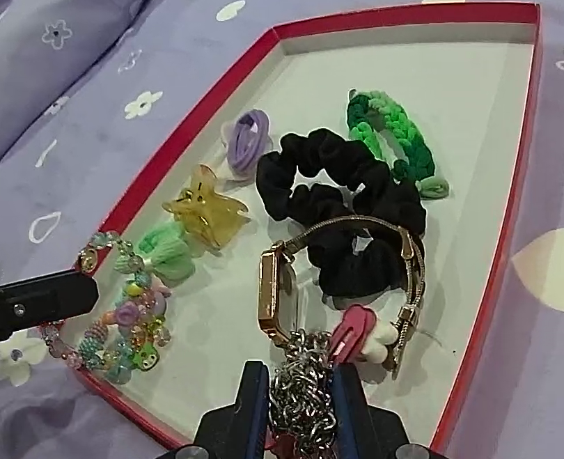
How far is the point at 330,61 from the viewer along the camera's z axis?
0.300m

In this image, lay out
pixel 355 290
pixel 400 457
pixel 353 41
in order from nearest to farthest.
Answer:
1. pixel 400 457
2. pixel 355 290
3. pixel 353 41

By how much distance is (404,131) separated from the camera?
0.200 m

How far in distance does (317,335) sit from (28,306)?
115 mm

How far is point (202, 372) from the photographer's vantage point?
0.574ft

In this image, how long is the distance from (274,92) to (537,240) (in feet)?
0.712

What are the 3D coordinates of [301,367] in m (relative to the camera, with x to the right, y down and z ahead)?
(0.006, 0.043, 0.130)

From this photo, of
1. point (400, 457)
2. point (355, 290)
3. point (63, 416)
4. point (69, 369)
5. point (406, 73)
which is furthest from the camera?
point (406, 73)

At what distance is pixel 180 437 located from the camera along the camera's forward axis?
15.4 centimetres

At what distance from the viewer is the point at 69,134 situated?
43.5 cm

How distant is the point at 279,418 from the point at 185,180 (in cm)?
19.1

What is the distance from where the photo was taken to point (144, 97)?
40.0 cm

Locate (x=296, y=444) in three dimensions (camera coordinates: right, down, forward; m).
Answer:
(0.004, 0.064, 0.117)

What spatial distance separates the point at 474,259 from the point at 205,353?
0.119m

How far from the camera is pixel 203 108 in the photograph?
0.290 metres

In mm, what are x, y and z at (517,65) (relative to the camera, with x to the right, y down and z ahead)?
(137, -100, 214)

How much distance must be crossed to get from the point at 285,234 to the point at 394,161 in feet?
0.209

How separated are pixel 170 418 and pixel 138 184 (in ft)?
0.487

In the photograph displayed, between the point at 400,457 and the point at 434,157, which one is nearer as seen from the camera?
the point at 400,457

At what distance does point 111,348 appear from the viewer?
194 mm

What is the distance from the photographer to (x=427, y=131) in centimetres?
21.0

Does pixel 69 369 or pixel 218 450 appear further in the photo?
pixel 69 369
